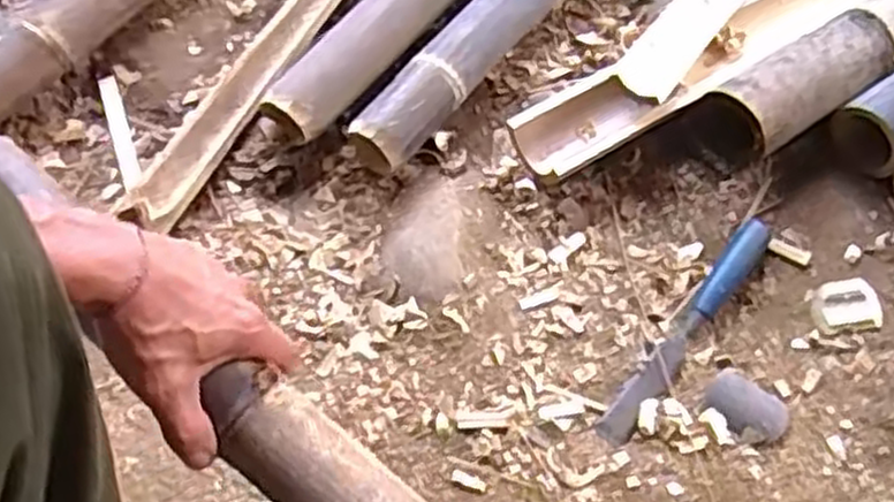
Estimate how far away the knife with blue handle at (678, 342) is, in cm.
71.3
